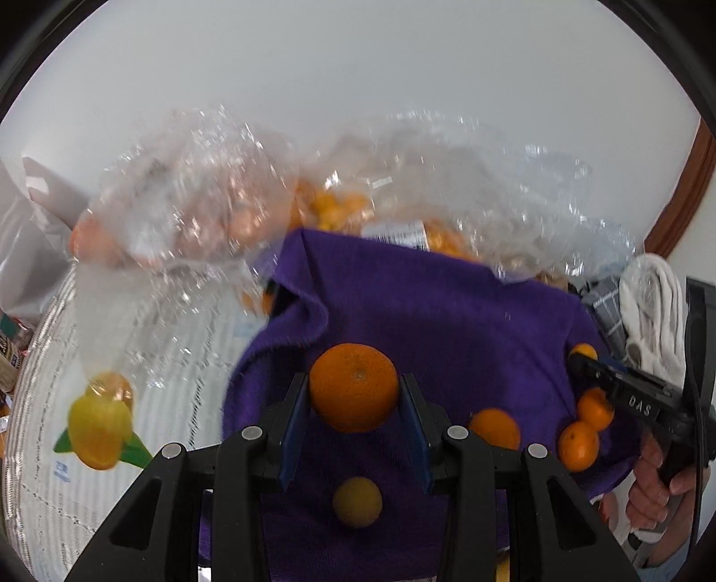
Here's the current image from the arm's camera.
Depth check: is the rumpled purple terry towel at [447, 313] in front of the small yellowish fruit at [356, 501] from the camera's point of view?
No.
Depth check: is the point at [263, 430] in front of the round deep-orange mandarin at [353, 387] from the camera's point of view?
Yes.
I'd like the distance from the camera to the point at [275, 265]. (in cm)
About 16.5 cm from the camera.
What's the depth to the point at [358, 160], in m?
About 0.216 m from the camera.
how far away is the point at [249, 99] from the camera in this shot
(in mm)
193 mm or so.
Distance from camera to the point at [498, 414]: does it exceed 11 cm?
Yes.
